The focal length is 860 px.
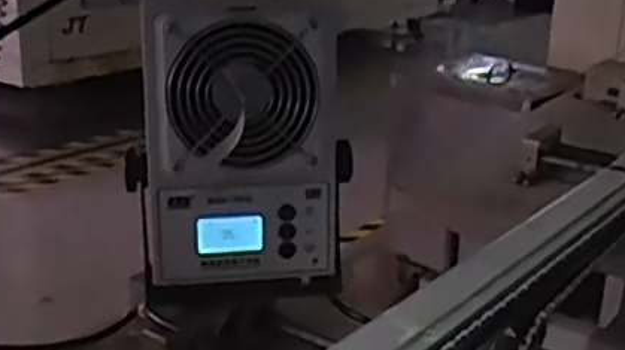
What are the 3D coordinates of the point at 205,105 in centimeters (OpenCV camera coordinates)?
(-7.9, -5.2, 63.3)

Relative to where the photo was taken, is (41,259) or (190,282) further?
(41,259)

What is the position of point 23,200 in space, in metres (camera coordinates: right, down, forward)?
(-0.815, 0.071, 2.422)

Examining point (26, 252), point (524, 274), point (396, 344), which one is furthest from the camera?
point (26, 252)

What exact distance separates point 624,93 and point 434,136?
1.728 ft

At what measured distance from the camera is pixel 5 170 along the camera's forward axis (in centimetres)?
246.1

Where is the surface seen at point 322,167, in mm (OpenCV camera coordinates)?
(8, -6, 672)

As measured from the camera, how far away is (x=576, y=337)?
1097 millimetres

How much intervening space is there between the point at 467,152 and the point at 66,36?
166.0 centimetres

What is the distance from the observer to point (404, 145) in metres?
1.883

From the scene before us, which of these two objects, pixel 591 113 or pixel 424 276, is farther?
pixel 424 276

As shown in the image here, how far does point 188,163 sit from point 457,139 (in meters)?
1.147

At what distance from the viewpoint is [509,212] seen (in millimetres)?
1041

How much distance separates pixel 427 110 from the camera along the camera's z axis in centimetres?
175.8

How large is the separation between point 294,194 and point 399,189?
129.5 cm

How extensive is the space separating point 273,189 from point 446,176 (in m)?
1.134

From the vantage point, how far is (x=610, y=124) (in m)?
1.345

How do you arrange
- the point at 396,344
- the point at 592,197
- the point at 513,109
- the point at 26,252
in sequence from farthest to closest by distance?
the point at 26,252 > the point at 513,109 > the point at 592,197 > the point at 396,344

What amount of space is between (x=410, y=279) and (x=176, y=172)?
143.2 cm

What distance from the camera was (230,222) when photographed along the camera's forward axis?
671 millimetres

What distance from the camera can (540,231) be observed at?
0.674m

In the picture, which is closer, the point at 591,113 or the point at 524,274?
the point at 524,274

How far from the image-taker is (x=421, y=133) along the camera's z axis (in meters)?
1.811
